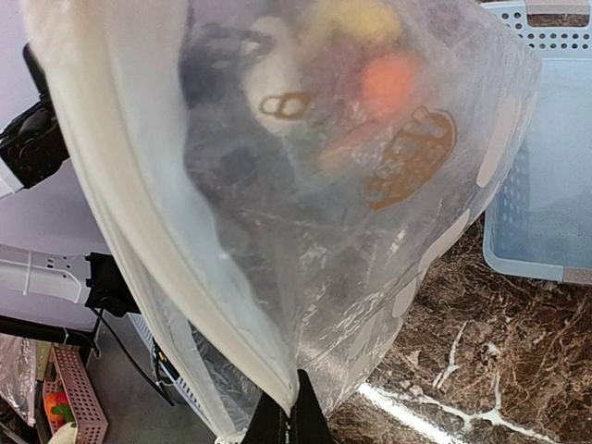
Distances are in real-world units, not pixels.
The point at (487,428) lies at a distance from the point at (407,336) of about 12.9 centimetres.
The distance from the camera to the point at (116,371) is 56.0 centimetres.
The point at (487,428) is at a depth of 21.0 centimetres.
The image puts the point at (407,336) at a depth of 28.8 centimetres.
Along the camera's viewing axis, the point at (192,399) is 41.5 centimetres out.
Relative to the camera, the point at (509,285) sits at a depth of 24.5 centimetres.
